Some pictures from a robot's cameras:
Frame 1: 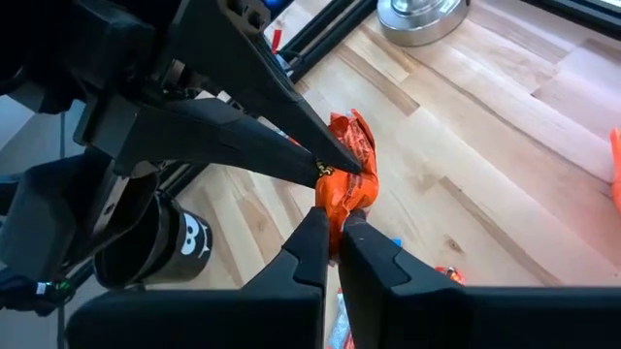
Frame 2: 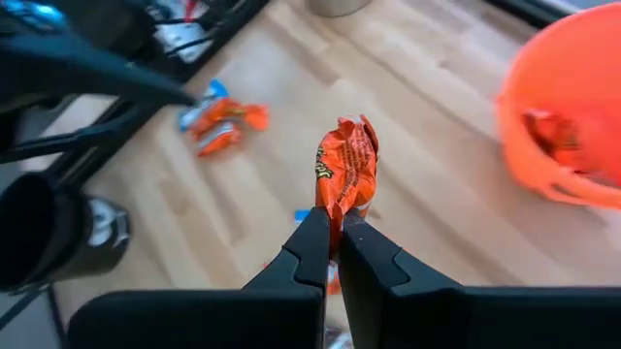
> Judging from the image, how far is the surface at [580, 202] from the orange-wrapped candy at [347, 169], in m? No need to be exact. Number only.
0.27
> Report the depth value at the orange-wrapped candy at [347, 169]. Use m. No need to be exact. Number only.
0.11
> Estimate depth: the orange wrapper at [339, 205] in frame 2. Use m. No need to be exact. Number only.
0.10
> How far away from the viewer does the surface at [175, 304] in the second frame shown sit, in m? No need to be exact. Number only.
0.03
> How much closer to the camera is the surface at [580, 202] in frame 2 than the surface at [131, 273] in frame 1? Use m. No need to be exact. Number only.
0.16
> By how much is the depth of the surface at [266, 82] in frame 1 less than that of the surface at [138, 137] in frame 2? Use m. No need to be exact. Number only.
0.42
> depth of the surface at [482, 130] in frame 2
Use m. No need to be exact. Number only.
0.34
